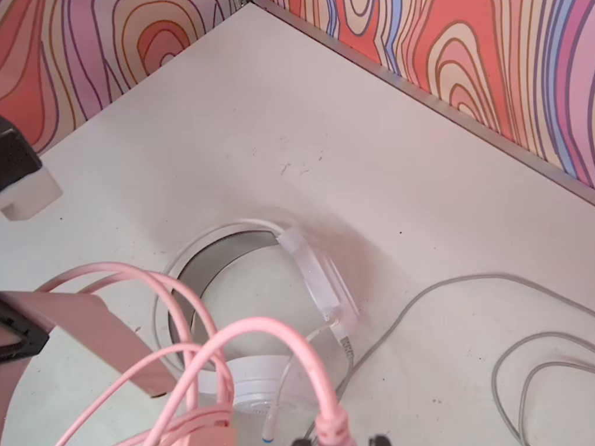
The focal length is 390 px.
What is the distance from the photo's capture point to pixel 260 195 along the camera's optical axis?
537mm

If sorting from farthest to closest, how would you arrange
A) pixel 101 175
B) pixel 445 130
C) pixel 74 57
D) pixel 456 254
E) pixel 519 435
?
pixel 74 57, pixel 101 175, pixel 445 130, pixel 456 254, pixel 519 435

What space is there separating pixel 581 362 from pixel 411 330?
174 millimetres

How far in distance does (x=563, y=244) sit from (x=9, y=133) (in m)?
0.51

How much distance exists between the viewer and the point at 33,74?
25.34 inches

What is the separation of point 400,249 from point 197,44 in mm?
495

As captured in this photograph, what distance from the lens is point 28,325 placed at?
0.930 feet

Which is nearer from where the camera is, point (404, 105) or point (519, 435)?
point (519, 435)

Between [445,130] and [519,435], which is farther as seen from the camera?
[445,130]

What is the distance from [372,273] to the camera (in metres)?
0.46

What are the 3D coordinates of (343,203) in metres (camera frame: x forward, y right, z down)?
(0.508, 0.061, -0.023)

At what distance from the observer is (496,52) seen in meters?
0.47

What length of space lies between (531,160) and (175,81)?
553mm

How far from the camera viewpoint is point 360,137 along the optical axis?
0.56 metres

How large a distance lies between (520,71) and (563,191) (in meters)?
0.15

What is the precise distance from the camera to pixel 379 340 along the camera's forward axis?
418mm

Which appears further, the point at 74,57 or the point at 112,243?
the point at 74,57

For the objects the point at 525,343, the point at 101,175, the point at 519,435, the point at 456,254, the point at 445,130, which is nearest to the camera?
the point at 519,435

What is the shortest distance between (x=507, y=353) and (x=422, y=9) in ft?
1.39

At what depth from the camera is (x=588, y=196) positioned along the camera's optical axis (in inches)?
18.30

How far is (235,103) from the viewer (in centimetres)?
62.7

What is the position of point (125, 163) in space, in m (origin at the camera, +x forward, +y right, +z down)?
(0.604, -0.244, -0.080)

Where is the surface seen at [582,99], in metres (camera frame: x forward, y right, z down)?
(0.425, 0.331, -0.134)
